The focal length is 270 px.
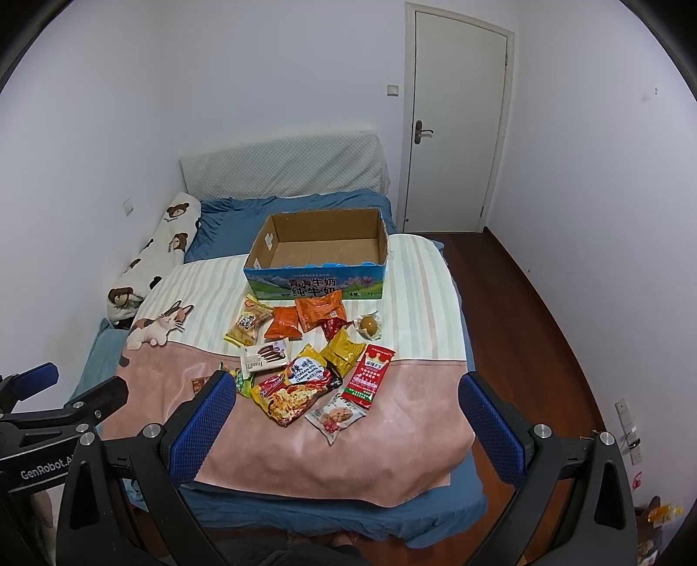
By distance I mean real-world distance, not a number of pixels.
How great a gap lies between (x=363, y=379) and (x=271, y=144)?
68.92 inches

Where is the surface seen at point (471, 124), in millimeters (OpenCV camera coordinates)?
(922, -1289, 1610)

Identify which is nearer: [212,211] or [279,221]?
[279,221]

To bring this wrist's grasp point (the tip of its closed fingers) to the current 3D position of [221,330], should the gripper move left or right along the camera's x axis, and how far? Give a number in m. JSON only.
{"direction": "left", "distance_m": 0.313}

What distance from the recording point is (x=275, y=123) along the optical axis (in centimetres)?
155.5

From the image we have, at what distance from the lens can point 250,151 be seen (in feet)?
5.321

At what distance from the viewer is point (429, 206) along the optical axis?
7.155 ft

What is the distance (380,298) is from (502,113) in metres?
1.976

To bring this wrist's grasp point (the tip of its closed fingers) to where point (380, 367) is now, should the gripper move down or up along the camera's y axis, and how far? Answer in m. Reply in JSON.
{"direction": "down", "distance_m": 0.105}

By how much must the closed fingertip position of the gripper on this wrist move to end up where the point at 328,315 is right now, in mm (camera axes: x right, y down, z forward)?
(-51, 11, 478)

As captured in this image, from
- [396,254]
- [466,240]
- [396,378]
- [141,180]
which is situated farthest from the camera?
[466,240]

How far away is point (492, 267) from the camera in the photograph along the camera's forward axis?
1.965 m

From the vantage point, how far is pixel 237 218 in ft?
5.348

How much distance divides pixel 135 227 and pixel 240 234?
2.147 ft

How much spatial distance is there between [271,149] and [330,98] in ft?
1.794

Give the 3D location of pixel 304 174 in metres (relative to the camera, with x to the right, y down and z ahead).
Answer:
(-0.333, -0.871, 1.818)

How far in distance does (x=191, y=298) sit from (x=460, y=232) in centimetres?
234.7

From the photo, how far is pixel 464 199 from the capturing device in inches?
83.96

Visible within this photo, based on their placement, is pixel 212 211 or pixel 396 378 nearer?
pixel 396 378

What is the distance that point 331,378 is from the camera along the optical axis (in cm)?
50.0

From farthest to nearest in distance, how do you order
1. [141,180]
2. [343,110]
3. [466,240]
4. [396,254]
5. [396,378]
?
1. [466,240]
2. [343,110]
3. [141,180]
4. [396,254]
5. [396,378]

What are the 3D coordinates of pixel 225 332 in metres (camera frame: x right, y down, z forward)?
(-0.298, 0.092, 0.595)

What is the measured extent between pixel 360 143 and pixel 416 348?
1.705 m

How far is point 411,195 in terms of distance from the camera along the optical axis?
6.867ft

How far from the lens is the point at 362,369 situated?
0.505m

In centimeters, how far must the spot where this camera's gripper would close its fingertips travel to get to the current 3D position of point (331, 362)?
41.0
